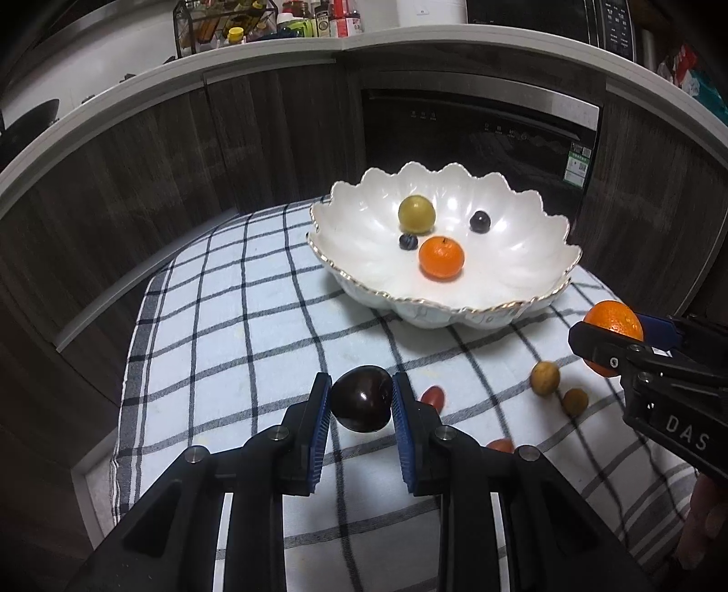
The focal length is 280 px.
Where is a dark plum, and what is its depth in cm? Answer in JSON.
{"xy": [361, 405], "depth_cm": 10.3}
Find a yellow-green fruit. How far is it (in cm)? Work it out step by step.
Position in the image: (415, 212)
Endpoints: (397, 215), (436, 215)
Size in pixels = 436 - 397 = 39 px
Actual size ≈ 4.8 cm
Distance from the camera = focal length * actual size / size in pixels = 280 * 4.8 / 39 = 34.5 cm
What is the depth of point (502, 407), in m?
0.188
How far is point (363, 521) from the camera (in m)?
0.142
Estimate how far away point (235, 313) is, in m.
0.280
